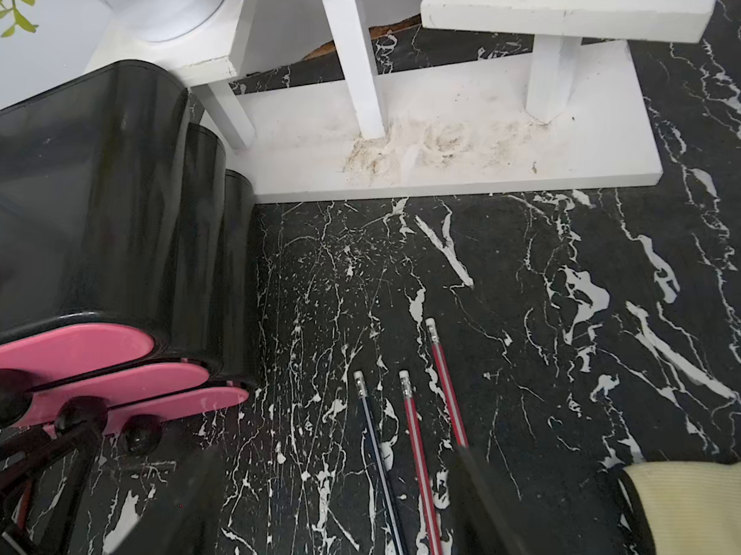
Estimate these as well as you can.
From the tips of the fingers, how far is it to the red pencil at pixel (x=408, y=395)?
Approximately 22.4 centimetres
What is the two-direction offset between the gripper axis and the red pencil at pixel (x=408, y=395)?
5.2 centimetres right, 14.6 centimetres down
